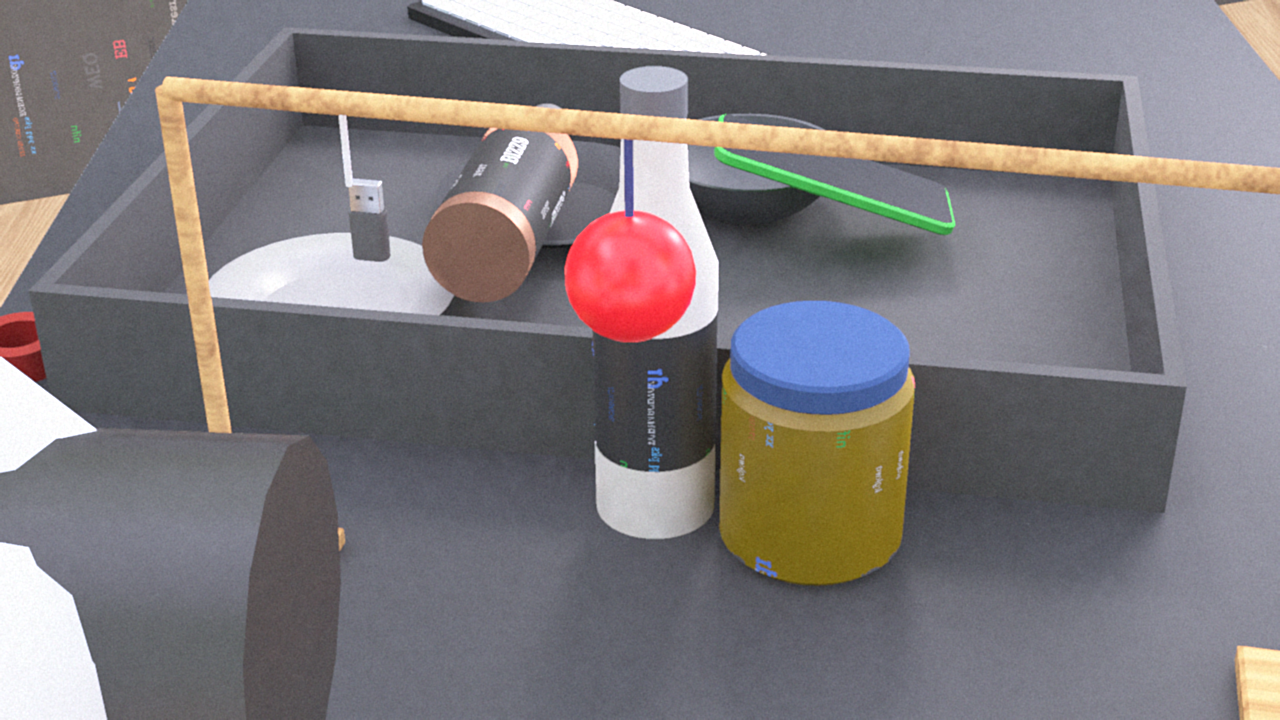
What depth does the camera see the spot at (45,25) at? [m] Round it.
3.24 metres

What depth does the camera see the bottle at (668,369) at? [m] Round it.
0.84 metres

What depth does the camera see the plug at (368,221) at? [m] Round it.
0.69 metres

What depth does the camera see the ball at (630,276) at? [m] Round it.
0.65 metres

What depth does the camera see the jar at (815,442) at? [m] Round it.
0.81 metres

What depth does the camera see the spot at (361,574) at? [m] Round it.
0.87 metres

Is the spot at (258,48) nearer the camera than the spot at (1134,97), or is it the reverse?
the spot at (1134,97)

What's the depth of the spot at (733,363) in this frame? [m] Round it.
0.83 metres

